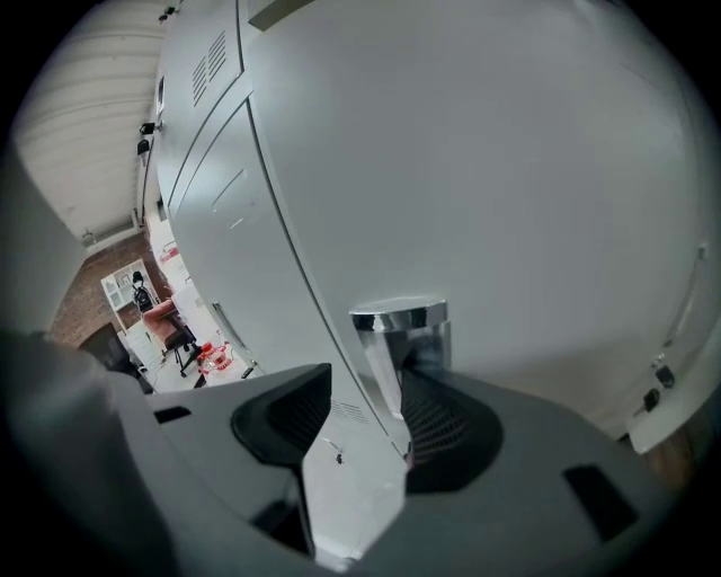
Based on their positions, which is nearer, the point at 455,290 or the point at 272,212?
the point at 455,290

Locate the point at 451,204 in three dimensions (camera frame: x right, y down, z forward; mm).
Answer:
(37, -34, 64)

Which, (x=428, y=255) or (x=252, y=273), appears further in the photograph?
(x=252, y=273)

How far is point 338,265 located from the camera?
0.328 ft

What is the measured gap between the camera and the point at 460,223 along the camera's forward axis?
66 mm

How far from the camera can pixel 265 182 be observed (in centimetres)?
9.1

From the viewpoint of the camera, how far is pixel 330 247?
0.316ft

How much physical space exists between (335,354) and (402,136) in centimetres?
15.9

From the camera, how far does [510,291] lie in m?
0.066

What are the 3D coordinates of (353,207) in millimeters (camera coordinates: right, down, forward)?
(-6, -42, 89)

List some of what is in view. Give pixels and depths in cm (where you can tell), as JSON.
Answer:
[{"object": "chrome handle", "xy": [400, 327]}, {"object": "grey door", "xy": [473, 169], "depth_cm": 5.4}]

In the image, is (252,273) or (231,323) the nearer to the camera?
(252,273)

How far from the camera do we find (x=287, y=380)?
67mm

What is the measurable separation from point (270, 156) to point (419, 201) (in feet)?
0.299

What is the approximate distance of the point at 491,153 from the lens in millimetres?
48

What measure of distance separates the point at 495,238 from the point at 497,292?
0.086 ft

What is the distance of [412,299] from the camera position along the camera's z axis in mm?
89

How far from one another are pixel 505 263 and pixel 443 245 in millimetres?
30
